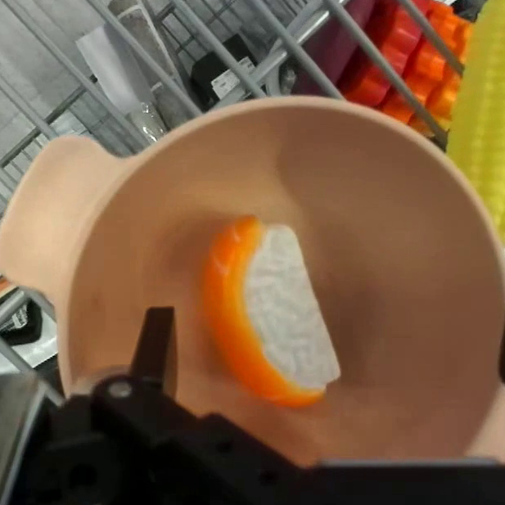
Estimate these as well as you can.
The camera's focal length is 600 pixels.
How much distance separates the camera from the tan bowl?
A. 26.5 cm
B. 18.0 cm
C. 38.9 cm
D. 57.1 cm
B. 18.0 cm
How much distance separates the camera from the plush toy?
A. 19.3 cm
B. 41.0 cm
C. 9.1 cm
A. 19.3 cm
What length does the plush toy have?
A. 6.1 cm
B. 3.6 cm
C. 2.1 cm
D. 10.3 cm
A. 6.1 cm
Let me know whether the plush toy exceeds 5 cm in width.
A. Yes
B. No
B. No
